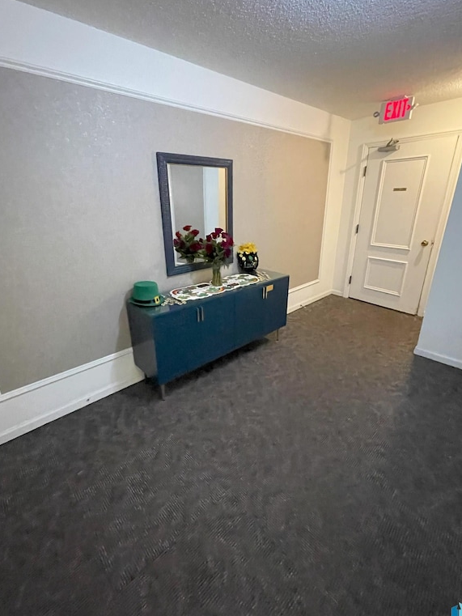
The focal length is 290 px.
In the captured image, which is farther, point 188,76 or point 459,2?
point 188,76

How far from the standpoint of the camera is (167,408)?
84.1 inches

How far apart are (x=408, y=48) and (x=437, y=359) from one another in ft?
8.08

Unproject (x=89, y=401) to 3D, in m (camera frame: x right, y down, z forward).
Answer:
(-1.07, 0.71, 2.16)

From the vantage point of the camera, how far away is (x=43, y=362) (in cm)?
189

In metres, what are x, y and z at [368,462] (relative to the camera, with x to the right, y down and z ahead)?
(0.80, 0.90, 1.73)

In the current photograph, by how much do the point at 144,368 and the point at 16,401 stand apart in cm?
82

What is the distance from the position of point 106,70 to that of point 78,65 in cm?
17

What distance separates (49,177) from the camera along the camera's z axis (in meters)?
1.65

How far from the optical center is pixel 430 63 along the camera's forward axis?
211 centimetres

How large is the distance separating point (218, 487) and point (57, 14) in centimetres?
270

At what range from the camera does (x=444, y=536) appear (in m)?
1.37

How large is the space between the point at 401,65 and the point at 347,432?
2.69 metres

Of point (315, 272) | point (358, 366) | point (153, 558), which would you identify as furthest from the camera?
point (315, 272)

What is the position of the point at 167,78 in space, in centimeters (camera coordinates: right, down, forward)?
(-45, -163, 197)

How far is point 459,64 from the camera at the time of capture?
213 cm

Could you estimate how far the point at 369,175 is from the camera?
3677 mm

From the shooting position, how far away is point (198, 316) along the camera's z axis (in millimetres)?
2205

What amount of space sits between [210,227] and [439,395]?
7.51 ft

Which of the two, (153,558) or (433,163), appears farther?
(433,163)

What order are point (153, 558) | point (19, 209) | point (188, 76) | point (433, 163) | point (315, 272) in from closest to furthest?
point (153, 558), point (19, 209), point (188, 76), point (433, 163), point (315, 272)

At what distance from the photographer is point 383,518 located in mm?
1441

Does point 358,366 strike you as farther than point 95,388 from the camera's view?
Yes
